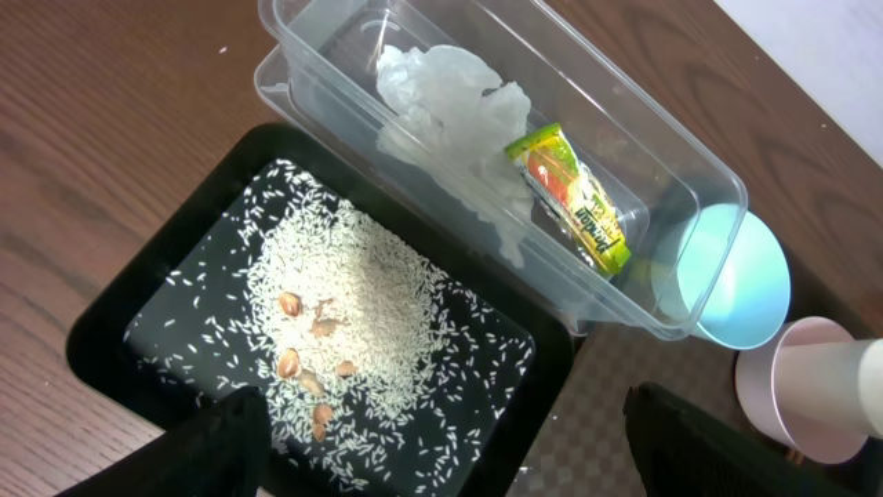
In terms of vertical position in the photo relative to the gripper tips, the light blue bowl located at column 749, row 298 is further up.
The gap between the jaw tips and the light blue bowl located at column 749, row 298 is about 40.7 cm.
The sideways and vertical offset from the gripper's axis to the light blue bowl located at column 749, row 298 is 27.3 cm to the right and 14.2 cm down.
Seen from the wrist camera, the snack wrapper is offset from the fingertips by 9.7 cm to the right.
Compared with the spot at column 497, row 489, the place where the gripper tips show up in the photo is higher.
